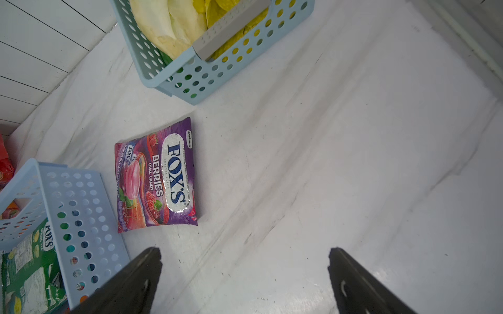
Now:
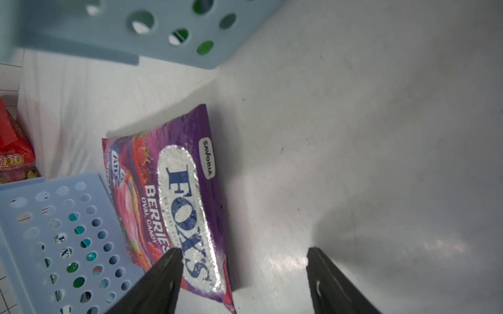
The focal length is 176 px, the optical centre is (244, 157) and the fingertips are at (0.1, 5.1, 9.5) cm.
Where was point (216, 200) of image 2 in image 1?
[191, 159]
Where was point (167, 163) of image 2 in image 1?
[168, 142]
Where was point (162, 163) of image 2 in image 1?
[165, 142]
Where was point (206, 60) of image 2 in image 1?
[193, 101]
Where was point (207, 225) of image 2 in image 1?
[186, 169]
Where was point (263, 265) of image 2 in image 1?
[212, 195]
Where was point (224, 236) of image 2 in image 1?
[193, 179]
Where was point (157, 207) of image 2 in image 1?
[158, 165]
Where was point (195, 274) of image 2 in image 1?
[175, 201]
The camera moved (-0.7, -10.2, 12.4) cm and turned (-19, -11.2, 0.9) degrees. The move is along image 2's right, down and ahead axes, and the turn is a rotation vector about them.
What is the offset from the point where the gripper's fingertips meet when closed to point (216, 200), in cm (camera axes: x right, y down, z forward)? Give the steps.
In image 1: (191, 159)
Lens distortion: small
Corrected for the turn = (191, 159) rotated by (19, 11.2, -0.9) degrees = (225, 100)
Disparity in y = 100 - 200 = -100 px
Pixels from centre = 100 - 157 = -57 px
Depth = (focal length * move down - pixels from centre * move ahead) / disparity = (176 * (-10.2) - (-57) * 12.4) / (-100) = (-1795.2 - (-706.8)) / (-100) = -1088.4 / (-100) = 10.9 cm
Right of the camera: about -1.7 cm
Down from the camera: about 2.5 cm
Offset = (right, down, depth) - fingertips = (-1.7, 2.5, 10.9) - (0.1, 5.1, 9.5) = (-1.8, -2.6, 1.4) cm
Between the fingers? no
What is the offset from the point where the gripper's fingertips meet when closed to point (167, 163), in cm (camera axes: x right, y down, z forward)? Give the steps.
In image 1: (168, 142)
Lens distortion: small
Corrected for the turn = (168, 142) rotated by (19, 11.2, -0.9) degrees = (201, 83)
Disparity in y = 83 - 163 = -80 px
Pixels from centre = 83 - 157 = -74 px
Depth = (focal length * move down - pixels from centre * move ahead) / disparity = (176 * (-10.2) - (-74) * 12.4) / (-80) = (-1795.2 - (-917.6)) / (-80) = -877.6 / (-80) = 11.0 cm
Right of the camera = (x - centre x) * depth / focal length = (167 - 244) * 11.0 / 176 = -4.8 cm
Down from the camera = (y - centre y) * depth / focal length = (163 - 157) * 11.0 / 176 = 0.4 cm
Offset = (right, down, depth) - fingertips = (-4.8, 0.4, 11.0) - (0.1, 5.1, 9.5) = (-4.9, -4.7, 1.5) cm
Between the fingers? no
